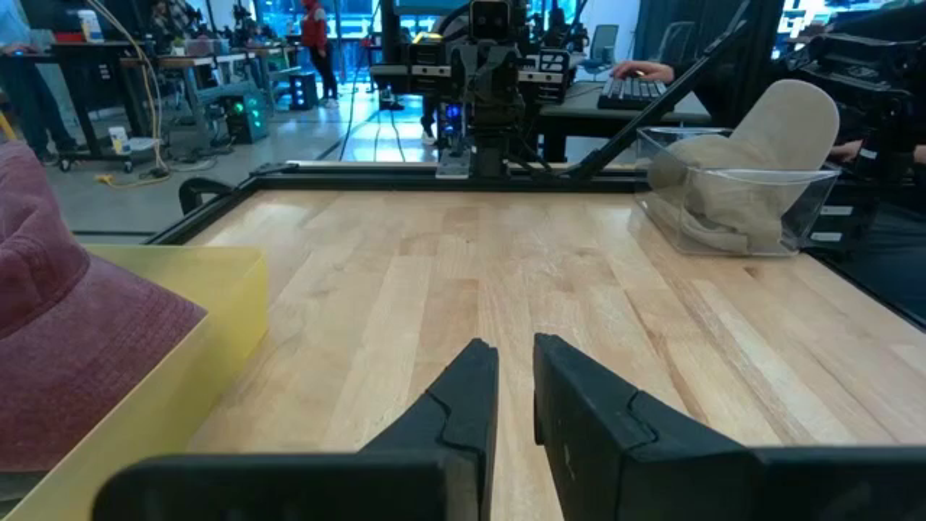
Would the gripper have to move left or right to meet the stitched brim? Left
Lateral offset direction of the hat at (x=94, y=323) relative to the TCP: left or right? Left
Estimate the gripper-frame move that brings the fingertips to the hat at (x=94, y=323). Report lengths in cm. 22.0cm left, 6.4cm down, 13.6cm forward
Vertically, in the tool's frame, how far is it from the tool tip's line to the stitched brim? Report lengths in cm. 7.3cm down
